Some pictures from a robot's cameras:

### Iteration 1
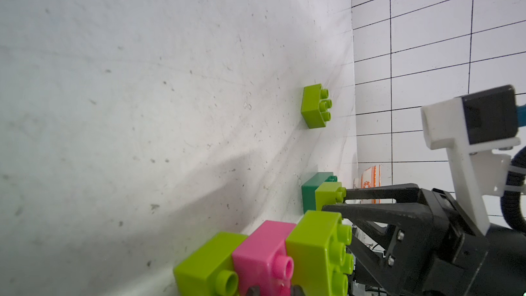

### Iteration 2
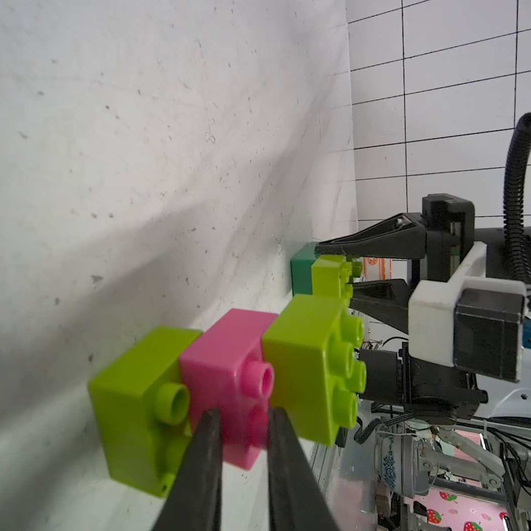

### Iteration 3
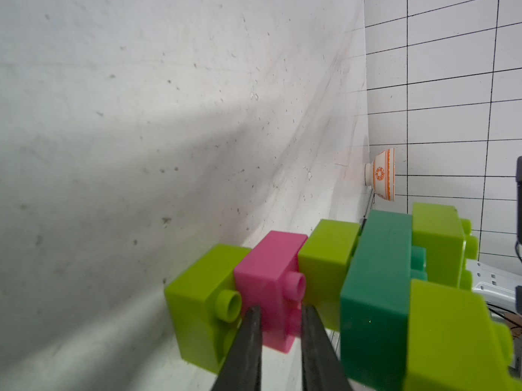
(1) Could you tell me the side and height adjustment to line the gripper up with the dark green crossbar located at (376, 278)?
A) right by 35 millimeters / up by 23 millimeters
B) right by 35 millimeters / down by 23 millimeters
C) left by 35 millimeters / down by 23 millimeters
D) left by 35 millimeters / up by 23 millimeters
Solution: A) right by 35 millimeters / up by 23 millimeters
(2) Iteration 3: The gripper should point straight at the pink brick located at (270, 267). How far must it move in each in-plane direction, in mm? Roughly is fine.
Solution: Right by 1 millimeter / up by 18 millimeters
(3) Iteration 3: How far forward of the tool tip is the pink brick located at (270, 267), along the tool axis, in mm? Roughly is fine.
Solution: 5 millimeters
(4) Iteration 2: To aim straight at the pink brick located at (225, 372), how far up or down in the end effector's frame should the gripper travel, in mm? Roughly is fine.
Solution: Up by 17 millimeters
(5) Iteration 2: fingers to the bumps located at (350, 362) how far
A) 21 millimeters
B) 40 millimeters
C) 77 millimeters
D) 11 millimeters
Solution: B) 40 millimeters
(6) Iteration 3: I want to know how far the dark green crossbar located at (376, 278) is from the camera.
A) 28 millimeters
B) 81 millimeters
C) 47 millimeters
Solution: B) 81 millimeters
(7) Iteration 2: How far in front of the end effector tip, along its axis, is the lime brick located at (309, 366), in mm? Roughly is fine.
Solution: 7 millimeters
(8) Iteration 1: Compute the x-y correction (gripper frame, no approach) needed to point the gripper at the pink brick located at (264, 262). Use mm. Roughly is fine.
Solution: Left by 1 millimeter / up by 18 millimeters
